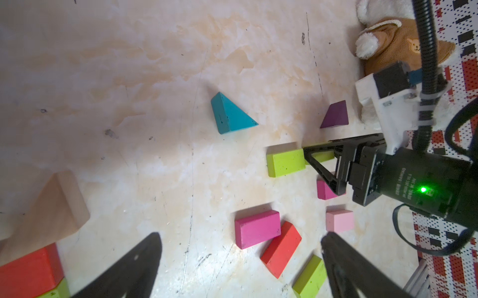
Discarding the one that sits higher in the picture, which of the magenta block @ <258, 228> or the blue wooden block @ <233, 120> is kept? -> The magenta block
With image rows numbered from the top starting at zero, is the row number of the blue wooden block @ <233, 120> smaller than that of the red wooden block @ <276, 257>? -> Yes
